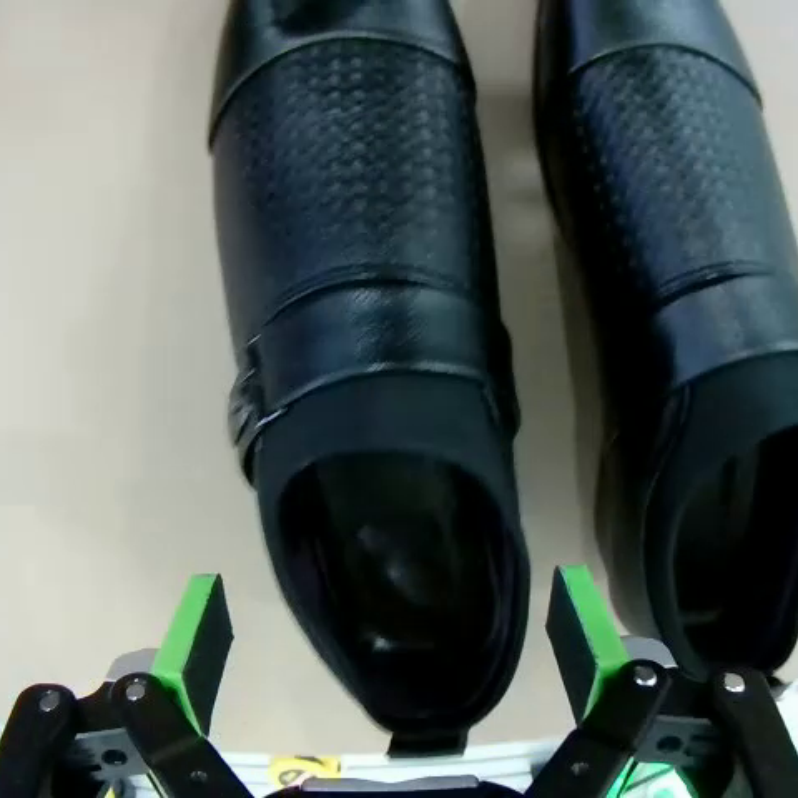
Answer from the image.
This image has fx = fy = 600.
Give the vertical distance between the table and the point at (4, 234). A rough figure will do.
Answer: 0 inches
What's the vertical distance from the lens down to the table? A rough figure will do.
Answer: 8 inches
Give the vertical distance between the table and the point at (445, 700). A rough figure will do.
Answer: 4 inches
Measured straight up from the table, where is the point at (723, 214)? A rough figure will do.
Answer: 3 inches
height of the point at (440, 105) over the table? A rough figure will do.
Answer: 2 inches
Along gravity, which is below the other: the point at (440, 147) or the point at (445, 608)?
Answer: the point at (440, 147)
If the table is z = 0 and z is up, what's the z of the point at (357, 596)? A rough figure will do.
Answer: 3 inches
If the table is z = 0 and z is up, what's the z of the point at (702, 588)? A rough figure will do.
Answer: 3 inches
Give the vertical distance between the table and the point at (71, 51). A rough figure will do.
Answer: 0 inches
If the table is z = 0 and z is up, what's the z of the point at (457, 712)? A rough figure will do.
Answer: 4 inches
